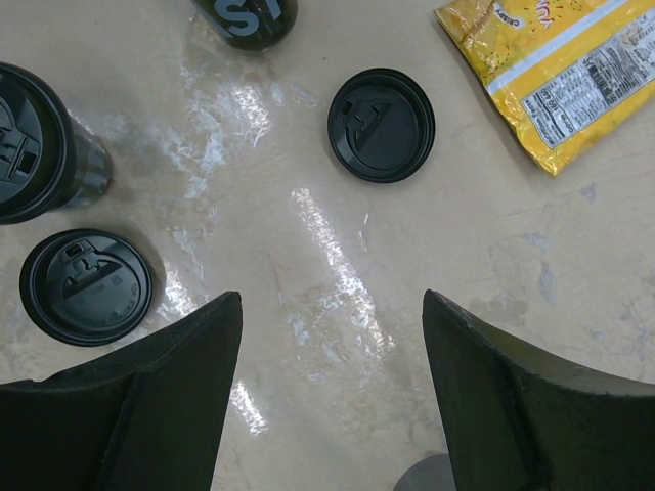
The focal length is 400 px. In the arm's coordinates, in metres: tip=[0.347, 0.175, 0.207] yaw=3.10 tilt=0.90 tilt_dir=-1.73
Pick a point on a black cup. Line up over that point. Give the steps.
Black cup: at (55, 166)
Going straight down, the gripper lands at: (300, 275)
Gap right in the picture ≈ -0.144 m
Gap up in the picture ≈ 0.067 m
Picture right, in the arm's axes = (cos(yaw), sin(yaw)) = (cos(3.10), sin(3.10)) = (-0.999, 0.042)
Picture up, in the arm's axes = (-sin(yaw), cos(yaw)) = (-0.042, -0.999)
Move = gap right × picture right + gap up × picture up = -0.144 × (-0.999, 0.042) + 0.067 × (-0.042, -0.999) = (0.141, -0.073) m
Target = tip + move = (0.347, 0.175) + (0.141, -0.073) = (0.488, 0.102) m
Distance to move = √(0.141² + (-0.073)²) = 0.159 m
Lined up before moving (within 0.02 m)? 0.159 ≥ 0.02, so no
